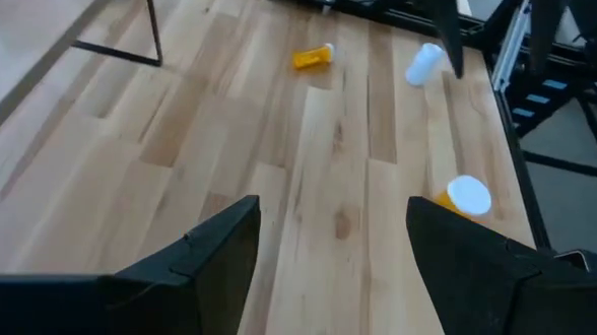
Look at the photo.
After rotating the image 180 degrees, would the white cap at (467, 192) be shown higher than the orange bottle at (319, 56)?
(A) no
(B) yes
B
If I put my fingers on the left side of the white cap at (467, 192), from the camera's view, are they between the white cap at (467, 192) and the orange bottle at (319, 56)?
(A) no
(B) yes
B
If the arm slides the orange bottle at (319, 56) to the left in the image, does that move it toward or away from the white bottle at (428, 55)?
(A) away from
(B) toward
A
